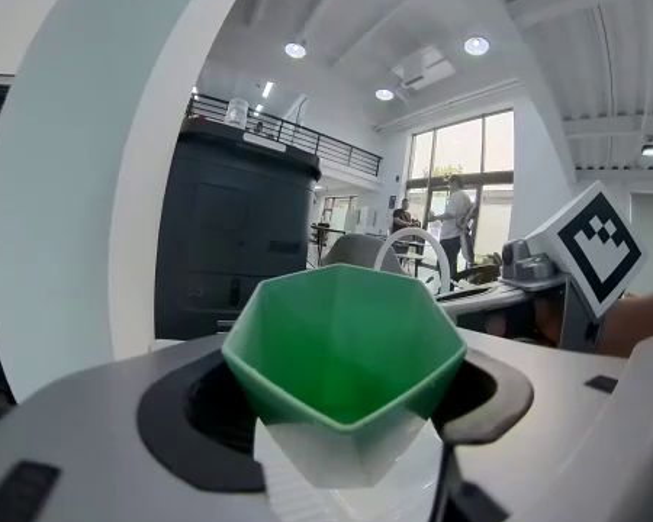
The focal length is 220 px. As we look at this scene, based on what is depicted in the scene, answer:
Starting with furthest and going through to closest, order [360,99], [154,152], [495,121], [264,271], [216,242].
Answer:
[360,99], [495,121], [264,271], [216,242], [154,152]

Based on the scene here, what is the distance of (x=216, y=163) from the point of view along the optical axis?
54.4 cm

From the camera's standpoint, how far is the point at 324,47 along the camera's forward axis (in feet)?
12.595

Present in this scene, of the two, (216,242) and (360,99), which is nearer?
(216,242)

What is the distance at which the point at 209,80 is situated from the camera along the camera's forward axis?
4.103m

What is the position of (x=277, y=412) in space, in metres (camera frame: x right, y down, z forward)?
(-0.016, 0.050, 0.066)

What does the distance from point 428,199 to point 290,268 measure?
6.044 metres

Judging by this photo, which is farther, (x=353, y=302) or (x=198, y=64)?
(x=198, y=64)

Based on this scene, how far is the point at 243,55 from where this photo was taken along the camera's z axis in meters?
3.839

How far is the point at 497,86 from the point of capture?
9.876ft

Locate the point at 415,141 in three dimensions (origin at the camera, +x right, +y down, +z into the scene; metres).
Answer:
(2.820, -3.712, 5.875)

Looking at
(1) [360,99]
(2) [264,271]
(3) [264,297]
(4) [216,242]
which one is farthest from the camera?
(1) [360,99]

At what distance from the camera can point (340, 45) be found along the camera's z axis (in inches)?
147.09

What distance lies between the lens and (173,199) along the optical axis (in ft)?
1.700

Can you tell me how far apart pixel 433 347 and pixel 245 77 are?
21.973 feet

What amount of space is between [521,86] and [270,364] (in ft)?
20.291

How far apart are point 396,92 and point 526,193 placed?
440.1cm

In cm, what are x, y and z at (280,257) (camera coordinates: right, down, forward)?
(-15.0, -1.0, 72.0)

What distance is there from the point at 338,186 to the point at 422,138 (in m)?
3.141

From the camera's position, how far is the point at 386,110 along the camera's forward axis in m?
5.848

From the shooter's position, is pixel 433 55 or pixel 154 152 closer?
pixel 154 152

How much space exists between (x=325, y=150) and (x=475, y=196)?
436.4cm

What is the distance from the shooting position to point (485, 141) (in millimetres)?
4066
